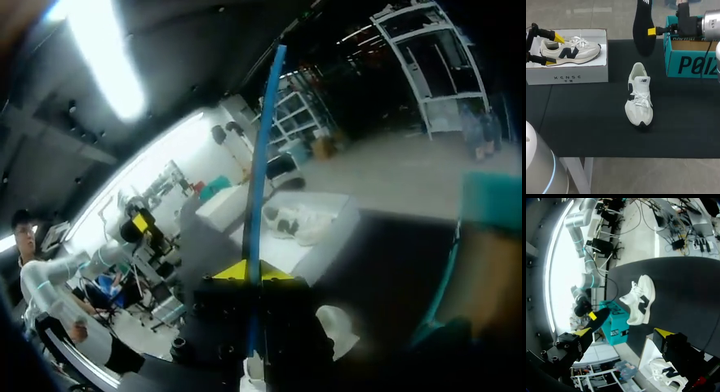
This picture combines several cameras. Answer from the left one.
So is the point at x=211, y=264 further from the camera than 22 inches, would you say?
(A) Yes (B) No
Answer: A
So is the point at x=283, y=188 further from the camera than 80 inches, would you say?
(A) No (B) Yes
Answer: A
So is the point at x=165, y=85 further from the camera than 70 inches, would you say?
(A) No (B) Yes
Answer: B
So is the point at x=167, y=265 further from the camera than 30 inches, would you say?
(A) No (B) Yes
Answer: B
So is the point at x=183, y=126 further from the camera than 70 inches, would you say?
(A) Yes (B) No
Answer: A
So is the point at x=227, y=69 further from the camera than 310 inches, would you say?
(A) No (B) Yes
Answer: A
